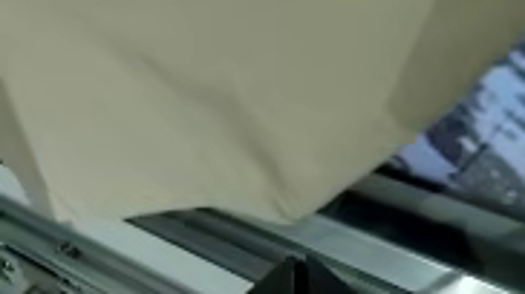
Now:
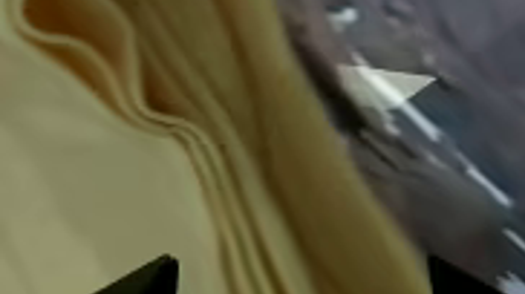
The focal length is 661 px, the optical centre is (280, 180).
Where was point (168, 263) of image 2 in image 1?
on the gripper
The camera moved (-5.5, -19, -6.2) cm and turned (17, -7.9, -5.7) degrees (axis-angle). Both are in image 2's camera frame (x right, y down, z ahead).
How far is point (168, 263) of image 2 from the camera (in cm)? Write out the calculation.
Same point in image 1: it moves with the camera, so can't triangulate
Estimated depth ~ 15.9 cm
